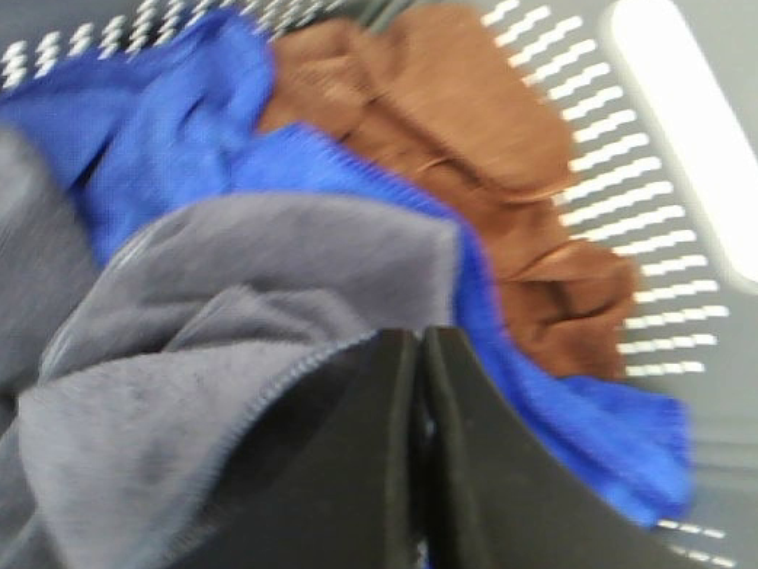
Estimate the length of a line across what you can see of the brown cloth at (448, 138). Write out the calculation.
Actual size ≈ 17.1 cm
Opposite edges: (314, 24), (632, 295)
Size in pixels = √((632 − 314)² + (295 − 24)²) = 418 px
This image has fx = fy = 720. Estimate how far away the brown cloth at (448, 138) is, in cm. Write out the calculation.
Depth = focal length × actual size ÷ size in pixels = 720 × 17.1 ÷ 418 = 29.5 cm
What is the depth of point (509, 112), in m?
0.29
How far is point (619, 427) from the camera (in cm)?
25.5
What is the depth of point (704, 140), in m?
0.26
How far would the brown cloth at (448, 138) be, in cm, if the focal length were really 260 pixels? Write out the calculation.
Depth = focal length × actual size ÷ size in pixels = 260 × 17.1 ÷ 418 = 10.6 cm
